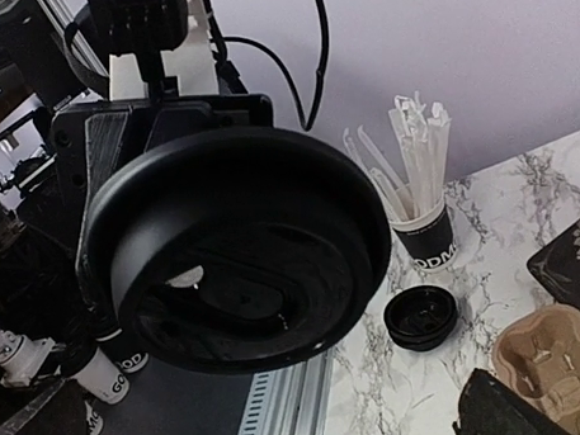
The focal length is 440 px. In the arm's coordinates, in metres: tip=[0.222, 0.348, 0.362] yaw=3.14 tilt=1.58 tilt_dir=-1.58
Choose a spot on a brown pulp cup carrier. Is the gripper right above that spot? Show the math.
Brown pulp cup carrier: pixel (547, 357)
Spot straight below the gripper: below the image
Offset right in the image ~ 0.142 m
Offset up in the image ~ 0.196 m
Image right, in the arm's axes = (cos(yaw), sin(yaw)) = (cos(3.14), sin(3.14)) = (-1.000, 0.002)
Image up, in the arm's axes = (-sin(yaw), cos(yaw)) = (-0.002, -1.000)
Move = offset right * image right + offset up * image up = 0.142 * (-1.000, 0.002) + 0.196 * (-0.002, -1.000) = (-0.142, -0.196) m
Goal = tip + move = (0.222, 0.348) + (-0.142, -0.196) = (0.080, 0.152) m
Length of the move = sqrt((-0.142)**2 + (-0.196)**2) = 0.242 m
Lined up (within 0.02 m)? 0.242 >= 0.02, so no
